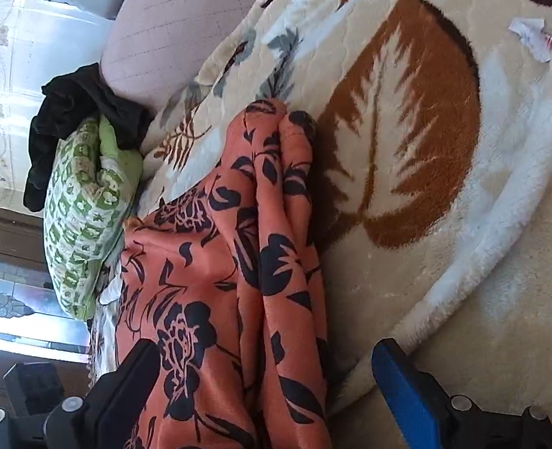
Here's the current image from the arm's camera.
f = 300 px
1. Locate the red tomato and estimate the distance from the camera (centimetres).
not in the image
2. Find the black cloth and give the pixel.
63,105
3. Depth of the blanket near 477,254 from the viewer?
8.8 cm
